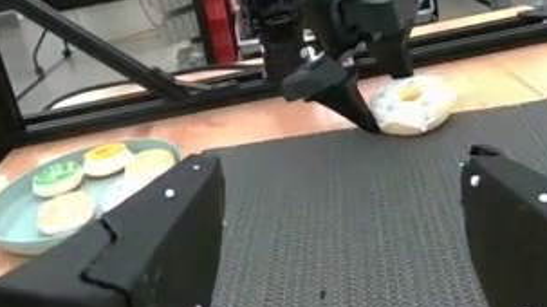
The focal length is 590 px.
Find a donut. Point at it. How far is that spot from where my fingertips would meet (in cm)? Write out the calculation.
Where the fingertips would meet: pixel (342, 168), depth ≈ 10.9 cm
Donut: pixel (408, 107), depth ≈ 57.1 cm
Forward = object depth − fingertip depth = 57.1 − 10.9 = 46.2 cm
Right of the fingertips ≈ 10.9 cm
Down from the fingertips ≈ 1.9 cm
Total distance = √(forward² + right² + down²) = √(46.2² + 10.9² + 1.9²) = 47.5 cm
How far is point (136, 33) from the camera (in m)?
3.502
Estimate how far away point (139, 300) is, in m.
0.062
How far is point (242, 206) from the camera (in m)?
0.487
